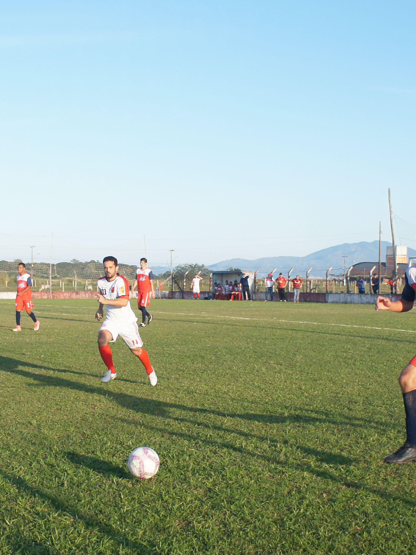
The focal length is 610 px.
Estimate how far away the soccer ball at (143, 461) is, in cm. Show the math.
Endpoints: (143, 446), (143, 479)
Actual size ≈ 24.6 cm
Apparent size = 479 − 446 = 33 px
Distance from the camera = focal length × actual size / apparent size = 610 × 24.6 / 33 = 454.7 cm
